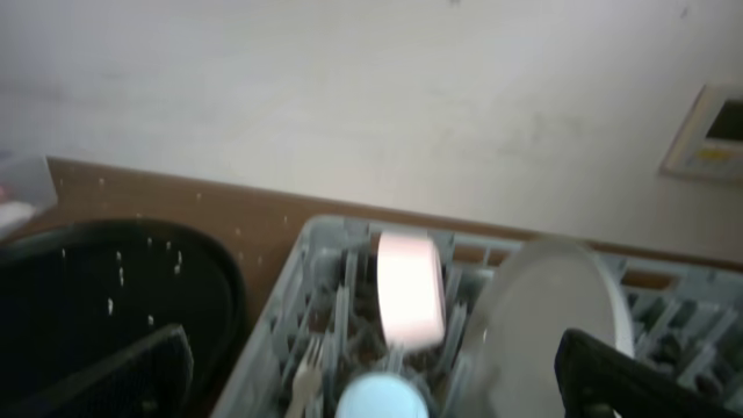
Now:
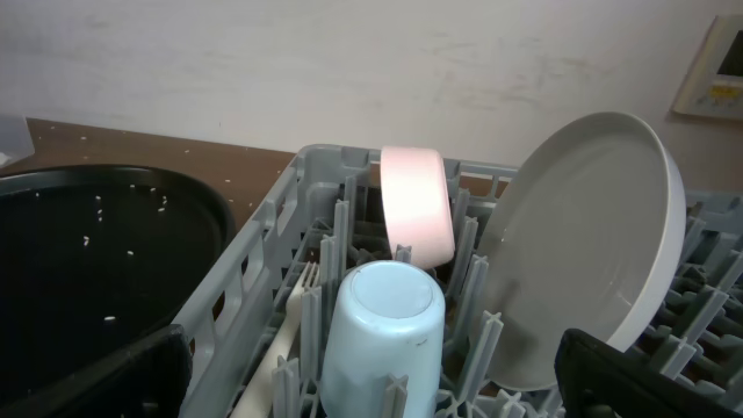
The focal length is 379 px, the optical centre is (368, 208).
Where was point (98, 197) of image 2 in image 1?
[118, 254]
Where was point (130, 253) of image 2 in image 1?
[151, 319]
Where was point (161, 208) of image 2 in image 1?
[177, 266]
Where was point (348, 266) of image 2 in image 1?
[349, 331]
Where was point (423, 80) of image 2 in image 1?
[423, 134]
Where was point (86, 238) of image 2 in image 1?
[110, 301]
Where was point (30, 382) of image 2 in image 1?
out of view
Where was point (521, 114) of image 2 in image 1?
[518, 167]
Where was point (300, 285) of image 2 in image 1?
[305, 362]
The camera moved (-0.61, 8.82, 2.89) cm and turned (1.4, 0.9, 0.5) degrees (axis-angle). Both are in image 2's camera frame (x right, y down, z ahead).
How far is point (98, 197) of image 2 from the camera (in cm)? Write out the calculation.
Match in image 1: (118, 254)
Lens distortion: small
With the camera's turn undone = (118, 254) rotated by (-1.4, -0.9, -0.5) degrees = (109, 266)
Shift in y = 266 − 197 = 69 px
Pixels from centre = 266 − 208 = 58 px
Depth = (focal length × move down − pixels from centre × move ahead) ÷ shift = (379 × 8.82 − 58 × 2.89) ÷ 69 = (3342.78 − 167.62) ÷ 69 = 3175.16 ÷ 69 = 46.0 cm
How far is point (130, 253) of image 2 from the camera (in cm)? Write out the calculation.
Match in image 1: (151, 319)
Lens distortion: small
With the camera's turn undone = (151, 319) rotated by (-1.4, -0.9, -0.5) degrees = (142, 332)
Shift in y = 332 − 253 = 79 px
Pixels from centre = 332 − 208 = 124 px
Depth = (focal length × move down − pixels from centre × move ahead) ÷ shift = (379 × 8.82 − 124 × 2.89) ÷ 79 = (3342.78 − 358.36) ÷ 79 = 2984.42 ÷ 79 = 37.8 cm
